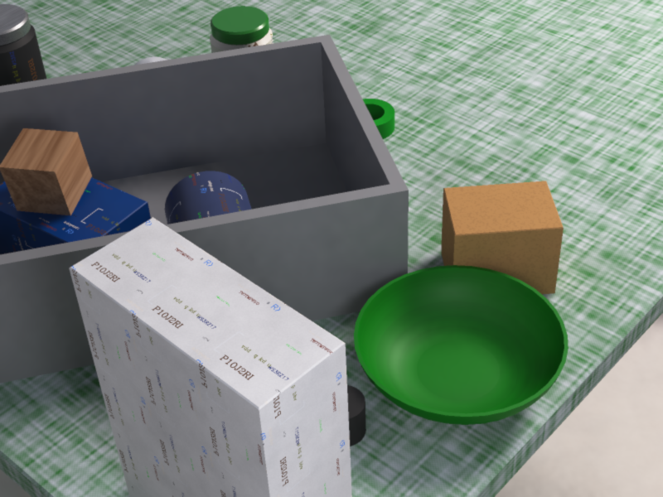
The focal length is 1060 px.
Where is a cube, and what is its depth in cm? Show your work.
Pixel: (45, 171)
Edges: (42, 212), (49, 130)
Span in pixels = sqrt((49 - 42)^2 + (212 - 130)^2) = 82 px
Actual span: about 7.0 cm
Depth = focal length * actual span / span in pixels = 1060 * 7.0 / 82 = 90.5 cm
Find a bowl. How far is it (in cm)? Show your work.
Pixel: (461, 344)
Edges: (355, 345), (568, 345)
Span in pixels = 568 - 355 = 213 px
Actual span: about 16.2 cm
Depth = focal length * actual span / span in pixels = 1060 * 16.2 / 213 = 80.6 cm
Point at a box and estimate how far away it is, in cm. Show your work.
Pixel: (504, 231)
Edges: (441, 233), (561, 237)
Span in pixels = sqrt((561 - 441)^2 + (237 - 233)^2) = 120 px
Actual span: about 10.3 cm
Depth = focal length * actual span / span in pixels = 1060 * 10.3 / 120 = 91.0 cm
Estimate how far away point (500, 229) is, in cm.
86.4
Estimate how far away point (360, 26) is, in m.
1.28
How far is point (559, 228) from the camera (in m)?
0.86
